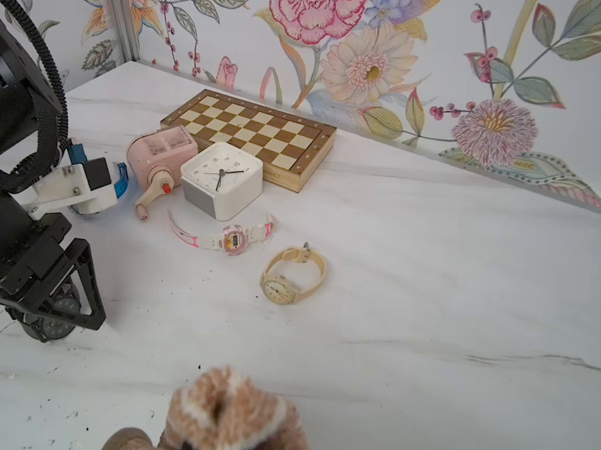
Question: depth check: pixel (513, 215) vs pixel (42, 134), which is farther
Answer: pixel (513, 215)

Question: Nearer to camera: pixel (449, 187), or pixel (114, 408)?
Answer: pixel (114, 408)

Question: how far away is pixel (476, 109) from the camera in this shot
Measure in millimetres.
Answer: 553 millimeters

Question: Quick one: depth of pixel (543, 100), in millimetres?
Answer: 520 millimeters

